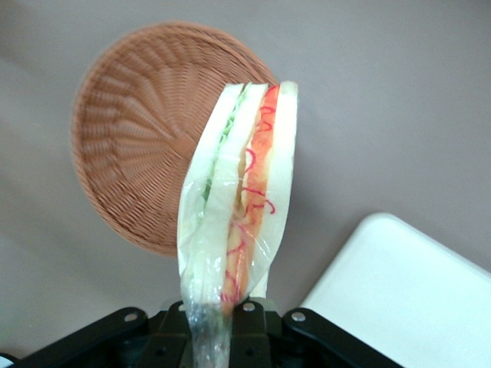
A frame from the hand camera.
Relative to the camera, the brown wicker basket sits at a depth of 41.3 cm.
